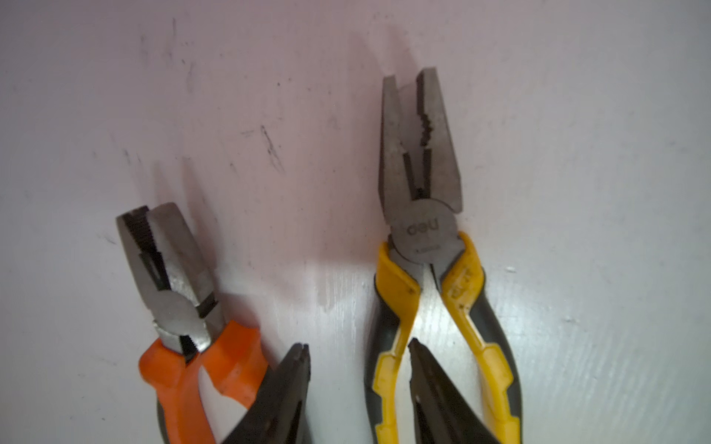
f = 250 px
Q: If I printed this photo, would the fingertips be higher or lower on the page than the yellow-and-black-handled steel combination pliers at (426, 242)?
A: lower
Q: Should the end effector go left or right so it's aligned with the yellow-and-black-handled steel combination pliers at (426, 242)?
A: right
